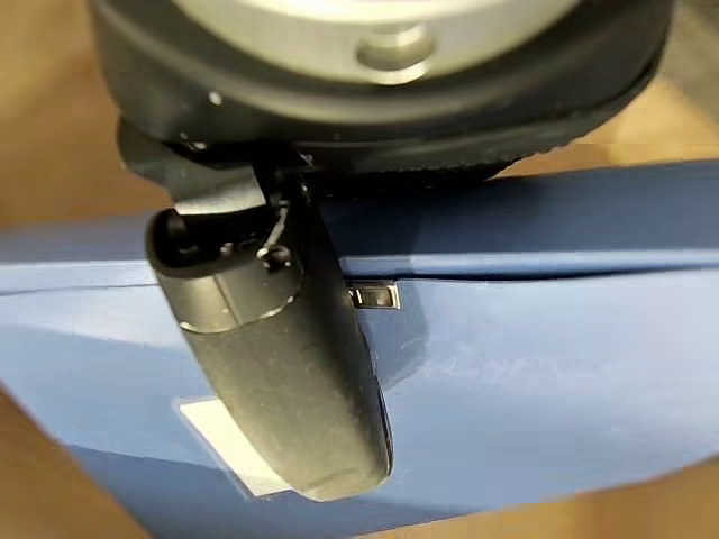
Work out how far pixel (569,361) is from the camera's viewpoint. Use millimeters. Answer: 98 millimeters
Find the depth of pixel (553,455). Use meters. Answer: 0.136 meters
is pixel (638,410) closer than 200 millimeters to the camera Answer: yep
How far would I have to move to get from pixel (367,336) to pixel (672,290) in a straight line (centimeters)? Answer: 7.4 centimeters
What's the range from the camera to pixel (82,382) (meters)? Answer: 0.120 meters
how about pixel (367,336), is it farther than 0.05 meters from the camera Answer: yep
